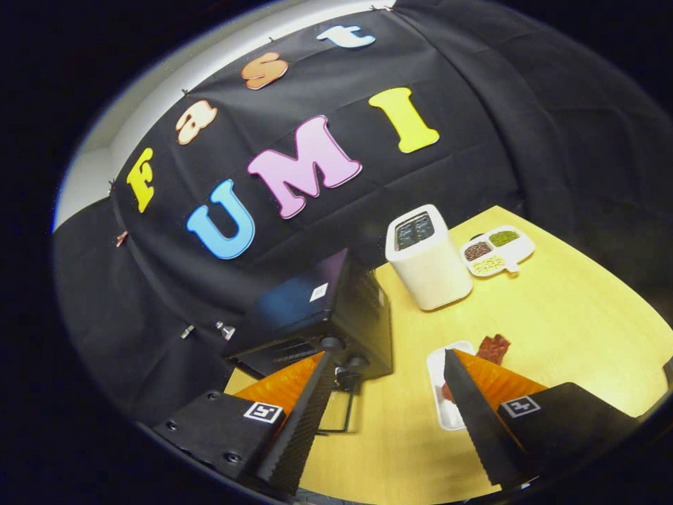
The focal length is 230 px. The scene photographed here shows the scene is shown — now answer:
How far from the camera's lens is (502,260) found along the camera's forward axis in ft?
1.22

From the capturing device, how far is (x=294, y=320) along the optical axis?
1.084ft

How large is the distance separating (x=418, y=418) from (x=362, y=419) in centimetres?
10.3

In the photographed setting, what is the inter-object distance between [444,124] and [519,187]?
448 mm

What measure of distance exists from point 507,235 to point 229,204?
3.189 feet

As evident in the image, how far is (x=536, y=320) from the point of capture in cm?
22.9

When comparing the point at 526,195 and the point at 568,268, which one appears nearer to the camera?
the point at 568,268

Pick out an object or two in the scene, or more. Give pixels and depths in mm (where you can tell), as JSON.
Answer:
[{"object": "small white plate", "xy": [439, 372]}, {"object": "black toaster oven", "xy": [322, 312], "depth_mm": 306}, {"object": "reddish-brown strip", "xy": [493, 347], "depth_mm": 182}, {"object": "wooden table", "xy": [559, 330], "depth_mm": 185}, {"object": "white two-slot toaster", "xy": [430, 264], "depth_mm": 365}, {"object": "white divided dish", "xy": [498, 250], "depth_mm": 397}]

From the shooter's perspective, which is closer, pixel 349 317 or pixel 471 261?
pixel 349 317

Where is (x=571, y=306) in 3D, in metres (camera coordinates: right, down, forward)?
(0.340, 0.090, 0.193)

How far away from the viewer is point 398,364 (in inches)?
13.83

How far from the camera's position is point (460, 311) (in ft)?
1.20

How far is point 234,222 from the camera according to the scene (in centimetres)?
89.7

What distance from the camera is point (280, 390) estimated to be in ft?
0.30

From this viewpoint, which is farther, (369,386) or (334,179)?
(334,179)

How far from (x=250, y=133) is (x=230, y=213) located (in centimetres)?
38.1

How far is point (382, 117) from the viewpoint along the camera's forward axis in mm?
694

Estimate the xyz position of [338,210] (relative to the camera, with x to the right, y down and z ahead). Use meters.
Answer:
(0.005, -0.177, 0.840)
